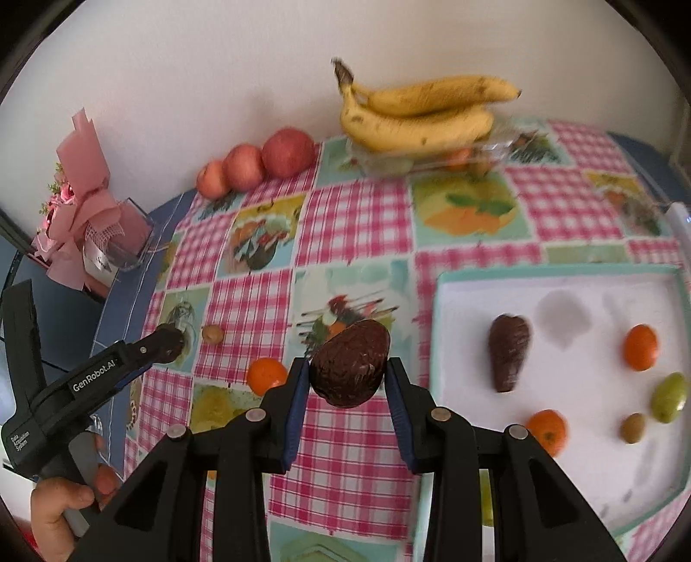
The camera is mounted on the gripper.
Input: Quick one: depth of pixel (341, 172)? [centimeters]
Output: Approximately 33.0 centimeters.
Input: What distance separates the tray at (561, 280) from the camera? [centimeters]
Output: Its depth is about 16.7 centimeters.
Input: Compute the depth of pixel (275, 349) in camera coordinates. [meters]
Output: The depth is 0.247 meters.
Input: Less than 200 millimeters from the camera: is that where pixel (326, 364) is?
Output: yes
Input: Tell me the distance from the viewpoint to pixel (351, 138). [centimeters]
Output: Roughly 24.7 centimeters.
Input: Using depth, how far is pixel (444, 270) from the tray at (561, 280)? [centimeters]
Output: Best guess: 10.9 centimeters.
